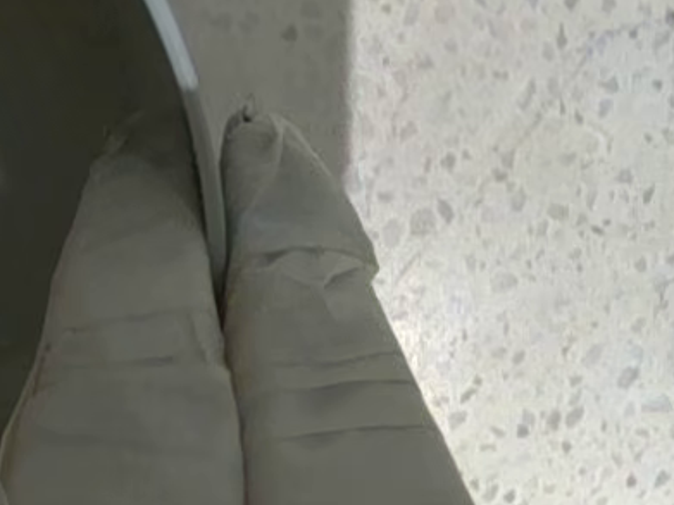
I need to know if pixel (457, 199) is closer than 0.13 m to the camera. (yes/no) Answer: no
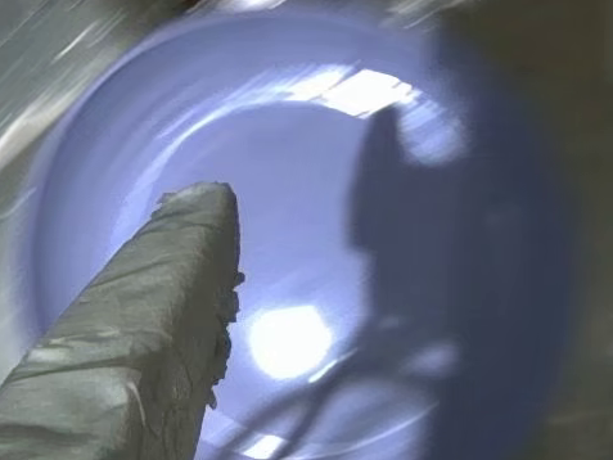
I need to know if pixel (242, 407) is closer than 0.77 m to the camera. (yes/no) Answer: yes
